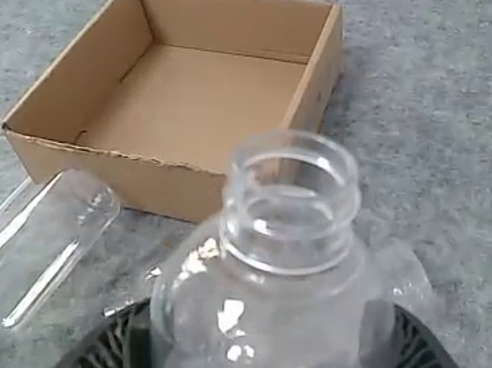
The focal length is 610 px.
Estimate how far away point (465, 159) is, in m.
0.36
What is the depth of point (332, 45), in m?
0.38
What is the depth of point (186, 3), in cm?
42.2
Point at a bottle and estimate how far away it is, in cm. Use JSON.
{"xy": [268, 317], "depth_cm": 11.2}
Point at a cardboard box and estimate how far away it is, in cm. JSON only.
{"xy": [177, 73], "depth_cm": 43.5}
